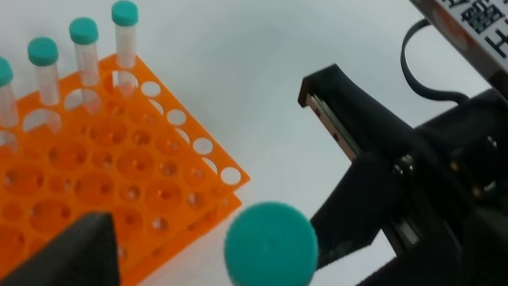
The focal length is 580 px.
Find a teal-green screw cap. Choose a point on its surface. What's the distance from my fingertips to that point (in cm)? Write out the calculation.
Where the fingertips would meet: pixel (290, 251), depth ~ 12.4 cm
Teal-green screw cap: pixel (271, 250), depth ~ 12.1 cm
Ahead = object depth - fingertip depth = 12.1 - 12.4 = -0.3 cm
Right of the fingertips ~ -0.4 cm
Down from the fingertips ~ -0.1 cm
Total distance = sqrt(ahead**2 + right**2 + down**2) = sqrt((-0.3)**2 + (-0.4)**2 + (-0.1)**2) = 0.5 cm
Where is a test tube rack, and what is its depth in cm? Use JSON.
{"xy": [137, 159], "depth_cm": 48.9}
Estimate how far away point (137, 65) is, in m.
0.54
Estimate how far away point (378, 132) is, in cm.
23.5
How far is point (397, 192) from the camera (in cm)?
22.2
